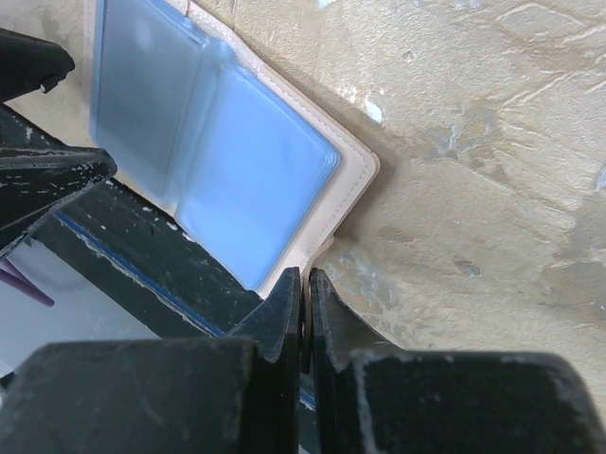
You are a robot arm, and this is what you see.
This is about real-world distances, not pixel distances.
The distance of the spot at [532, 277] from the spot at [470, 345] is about 4.3 cm.
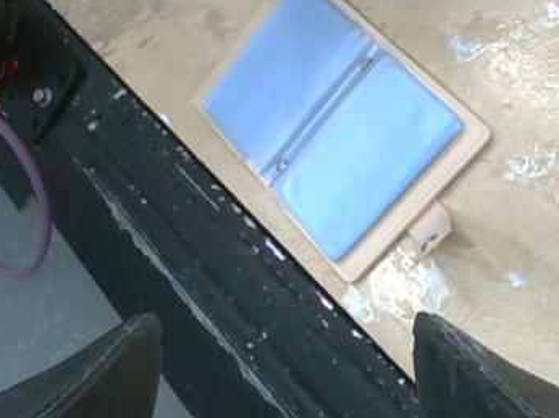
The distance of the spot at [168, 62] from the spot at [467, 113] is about 20.4 cm.
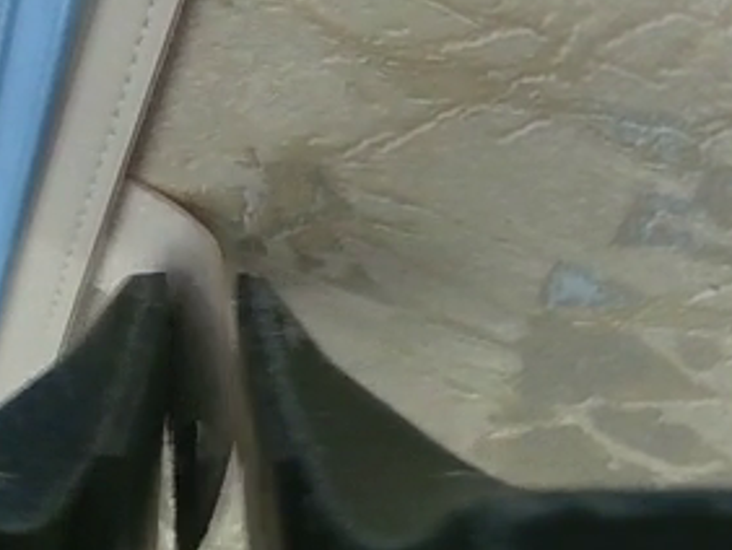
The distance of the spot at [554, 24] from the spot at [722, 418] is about 7.2 cm.
